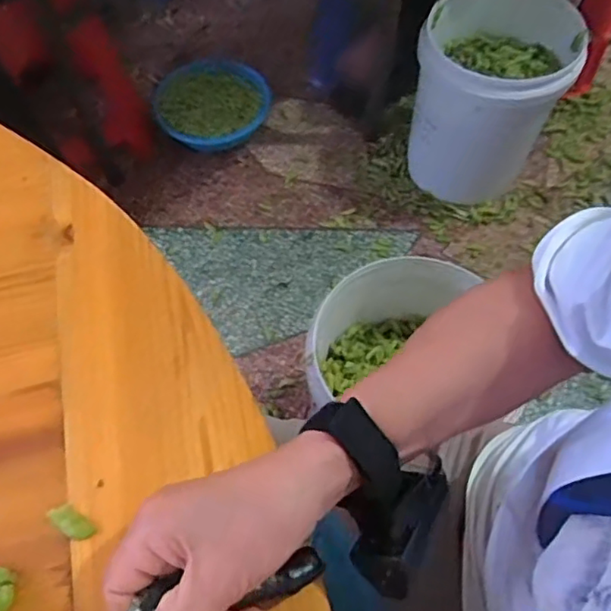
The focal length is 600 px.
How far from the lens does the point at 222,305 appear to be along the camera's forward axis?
1.286 metres

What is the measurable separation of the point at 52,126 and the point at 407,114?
876 mm

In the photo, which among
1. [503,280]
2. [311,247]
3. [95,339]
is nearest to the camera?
[503,280]

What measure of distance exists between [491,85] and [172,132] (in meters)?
0.724

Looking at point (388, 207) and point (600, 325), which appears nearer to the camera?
point (600, 325)

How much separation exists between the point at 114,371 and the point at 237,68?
1365 millimetres

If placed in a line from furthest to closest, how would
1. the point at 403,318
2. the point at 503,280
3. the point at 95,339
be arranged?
the point at 403,318
the point at 95,339
the point at 503,280

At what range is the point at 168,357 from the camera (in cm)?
40.6

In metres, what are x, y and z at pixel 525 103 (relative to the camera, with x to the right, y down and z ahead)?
(0.437, -0.402, 1.223)

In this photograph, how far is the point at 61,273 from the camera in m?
0.434

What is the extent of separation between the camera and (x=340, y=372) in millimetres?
978

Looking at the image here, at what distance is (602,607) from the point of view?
0.995ft

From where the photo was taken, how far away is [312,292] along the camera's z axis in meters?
1.318

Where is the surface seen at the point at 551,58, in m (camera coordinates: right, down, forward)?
(0.542, -0.545, 1.364)

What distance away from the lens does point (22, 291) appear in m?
0.427

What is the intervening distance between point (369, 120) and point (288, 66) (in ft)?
0.837

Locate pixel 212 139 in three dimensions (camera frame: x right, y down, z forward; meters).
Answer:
(-0.225, -0.403, 1.445)

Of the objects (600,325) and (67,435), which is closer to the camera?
(600,325)

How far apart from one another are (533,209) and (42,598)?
142.5cm

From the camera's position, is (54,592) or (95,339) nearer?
(54,592)

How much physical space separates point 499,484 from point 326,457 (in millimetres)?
266

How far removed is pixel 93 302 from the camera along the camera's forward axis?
42.5 centimetres

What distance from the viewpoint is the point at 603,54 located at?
6.242 ft
